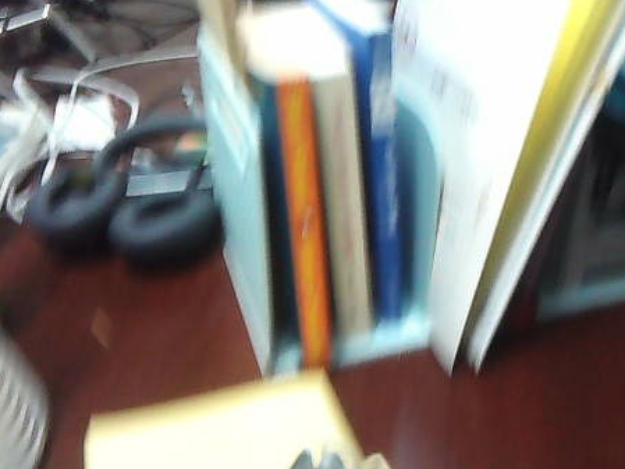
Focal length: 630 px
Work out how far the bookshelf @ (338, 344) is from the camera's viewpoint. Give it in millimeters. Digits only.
447
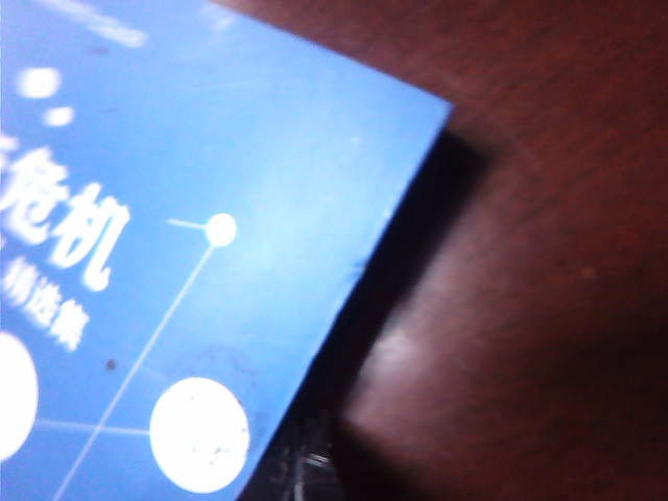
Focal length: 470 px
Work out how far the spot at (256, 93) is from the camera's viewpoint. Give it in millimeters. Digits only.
92
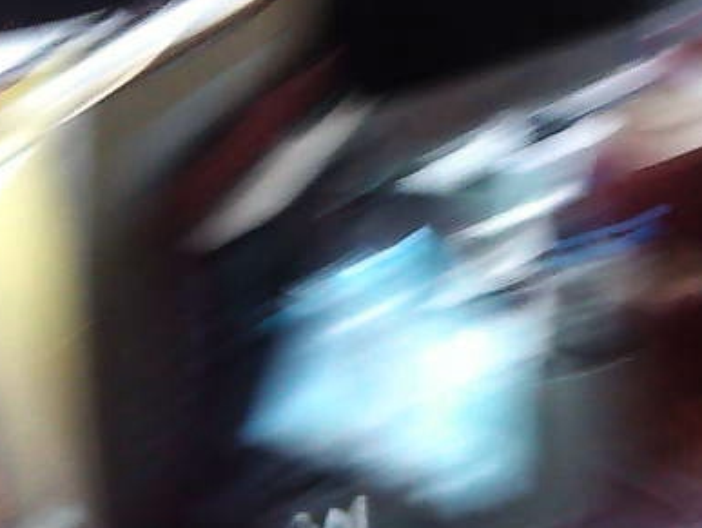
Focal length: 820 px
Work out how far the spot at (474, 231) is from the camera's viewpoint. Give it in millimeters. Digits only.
459
